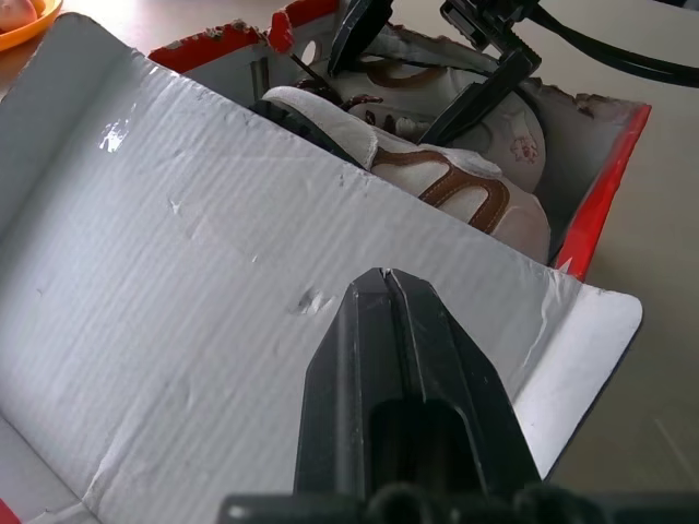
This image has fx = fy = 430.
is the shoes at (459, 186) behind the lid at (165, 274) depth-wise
Yep.

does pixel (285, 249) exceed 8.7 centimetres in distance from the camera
Yep.

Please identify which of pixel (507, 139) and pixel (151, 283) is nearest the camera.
Pixel (151, 283).

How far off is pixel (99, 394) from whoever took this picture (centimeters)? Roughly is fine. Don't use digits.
Fourteen centimetres.

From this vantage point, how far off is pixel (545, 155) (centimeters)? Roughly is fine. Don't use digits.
Twenty-two centimetres.

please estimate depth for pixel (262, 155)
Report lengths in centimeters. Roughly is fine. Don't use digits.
Fifteen centimetres.

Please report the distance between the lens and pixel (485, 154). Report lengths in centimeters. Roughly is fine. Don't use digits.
Twenty-one centimetres.

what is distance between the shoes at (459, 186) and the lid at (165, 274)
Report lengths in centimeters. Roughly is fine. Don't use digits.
Twelve centimetres.

